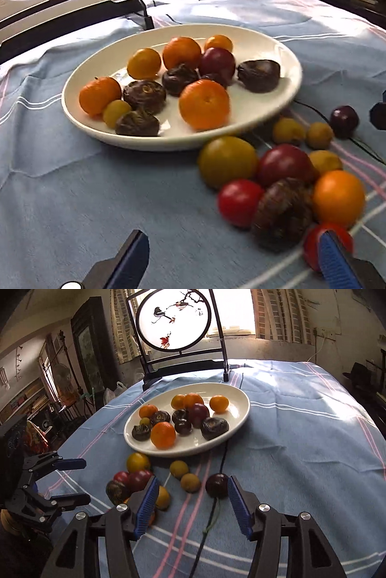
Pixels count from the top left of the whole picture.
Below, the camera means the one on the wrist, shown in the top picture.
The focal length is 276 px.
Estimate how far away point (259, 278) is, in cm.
15.4
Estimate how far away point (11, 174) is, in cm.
19.7
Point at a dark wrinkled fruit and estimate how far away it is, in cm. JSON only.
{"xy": [283, 215], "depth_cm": 14.8}
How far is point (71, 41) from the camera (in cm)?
44.7
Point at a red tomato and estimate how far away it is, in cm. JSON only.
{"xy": [239, 203], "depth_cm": 16.2}
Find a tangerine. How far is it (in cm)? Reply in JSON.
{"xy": [203, 104], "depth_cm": 21.8}
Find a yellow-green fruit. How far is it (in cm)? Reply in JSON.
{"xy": [228, 160], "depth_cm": 18.3}
